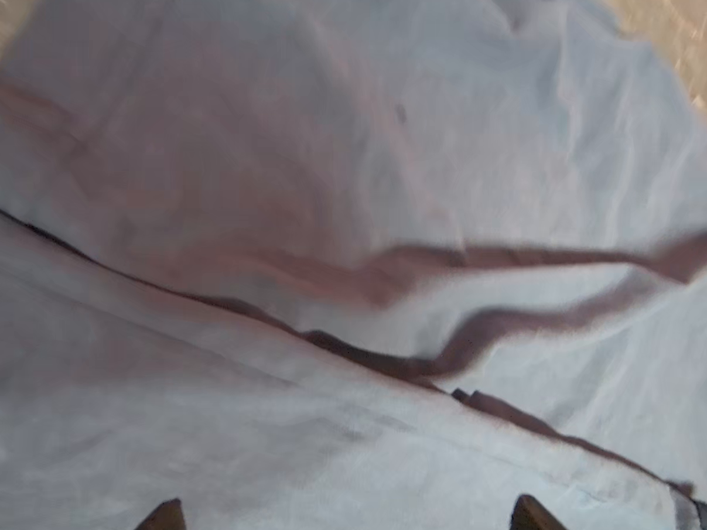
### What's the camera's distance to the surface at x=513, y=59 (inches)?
It's 8.3 inches away.

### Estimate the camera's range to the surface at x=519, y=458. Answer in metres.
It's roughly 0.208 metres from the lens.

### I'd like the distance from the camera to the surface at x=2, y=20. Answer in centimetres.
Maybe 12.1 centimetres.

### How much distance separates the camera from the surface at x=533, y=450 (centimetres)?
Looks like 21.3 centimetres.

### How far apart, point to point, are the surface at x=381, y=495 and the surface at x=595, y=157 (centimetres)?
Looks like 21.2 centimetres.

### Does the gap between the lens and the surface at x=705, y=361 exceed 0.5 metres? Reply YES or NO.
NO

